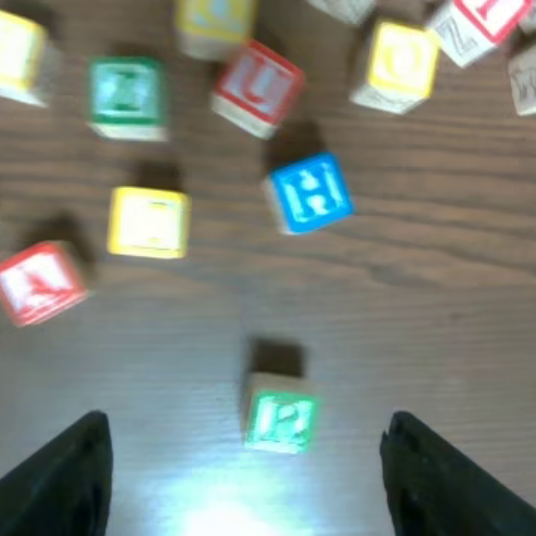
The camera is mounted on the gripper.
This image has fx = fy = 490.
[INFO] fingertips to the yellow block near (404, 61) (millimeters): 198
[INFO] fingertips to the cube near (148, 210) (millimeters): 143
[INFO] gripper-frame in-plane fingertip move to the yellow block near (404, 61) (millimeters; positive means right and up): (75, 60)
